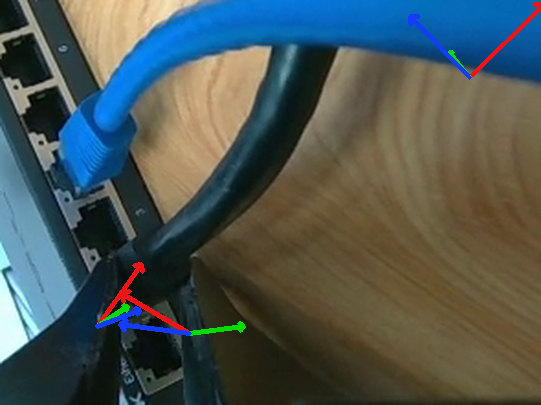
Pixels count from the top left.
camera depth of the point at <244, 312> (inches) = 6
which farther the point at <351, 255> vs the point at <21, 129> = point at <21, 129>
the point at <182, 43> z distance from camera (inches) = 3
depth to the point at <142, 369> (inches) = 6
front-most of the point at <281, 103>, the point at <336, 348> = point at <281, 103>
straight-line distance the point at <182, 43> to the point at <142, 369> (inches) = 3
